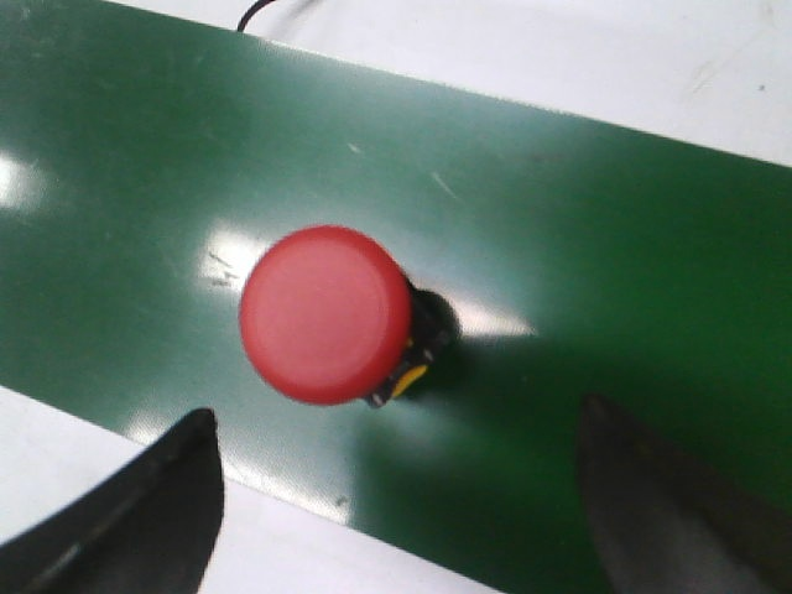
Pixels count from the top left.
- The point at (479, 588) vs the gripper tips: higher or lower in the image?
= lower
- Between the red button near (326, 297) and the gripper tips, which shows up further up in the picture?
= the red button near (326, 297)
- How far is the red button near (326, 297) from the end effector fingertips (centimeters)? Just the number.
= 3.4
